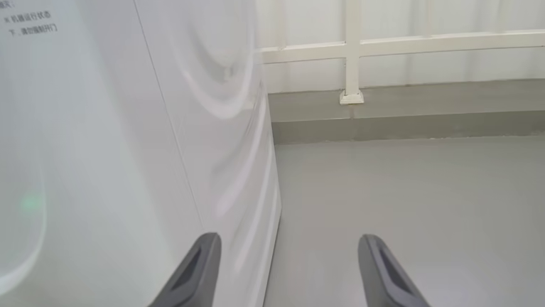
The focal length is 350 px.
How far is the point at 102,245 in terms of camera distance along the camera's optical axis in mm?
271

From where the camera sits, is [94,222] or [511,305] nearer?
[94,222]

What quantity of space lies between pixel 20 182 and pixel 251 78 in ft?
1.142

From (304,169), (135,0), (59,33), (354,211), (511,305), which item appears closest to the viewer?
(59,33)

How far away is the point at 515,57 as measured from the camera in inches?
44.83

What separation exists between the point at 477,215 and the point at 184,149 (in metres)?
0.655

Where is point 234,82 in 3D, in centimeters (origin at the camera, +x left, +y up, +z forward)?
(4.7, 8.7, 45.6)

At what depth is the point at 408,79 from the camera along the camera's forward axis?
1218mm

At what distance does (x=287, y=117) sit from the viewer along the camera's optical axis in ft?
3.579

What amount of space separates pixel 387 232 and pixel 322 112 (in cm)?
49.3

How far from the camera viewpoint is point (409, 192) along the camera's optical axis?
0.798 metres

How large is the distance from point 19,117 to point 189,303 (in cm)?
23.2

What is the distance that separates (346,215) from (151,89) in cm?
58.7

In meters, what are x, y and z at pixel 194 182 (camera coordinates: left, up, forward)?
(0.068, -0.025, 0.304)

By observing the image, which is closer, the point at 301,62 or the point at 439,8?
the point at 439,8

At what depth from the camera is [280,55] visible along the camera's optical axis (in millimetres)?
1125

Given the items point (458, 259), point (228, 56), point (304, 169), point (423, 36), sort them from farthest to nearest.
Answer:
point (423, 36) → point (304, 169) → point (458, 259) → point (228, 56)

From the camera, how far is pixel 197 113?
326 millimetres

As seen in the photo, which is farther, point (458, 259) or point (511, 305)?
point (458, 259)

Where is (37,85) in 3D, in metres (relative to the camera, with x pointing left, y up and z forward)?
(0.137, 0.039, 0.213)

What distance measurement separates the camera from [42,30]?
0.649 feet

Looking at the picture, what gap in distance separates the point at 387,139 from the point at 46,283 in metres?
0.919

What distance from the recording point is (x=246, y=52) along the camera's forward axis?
1.711ft
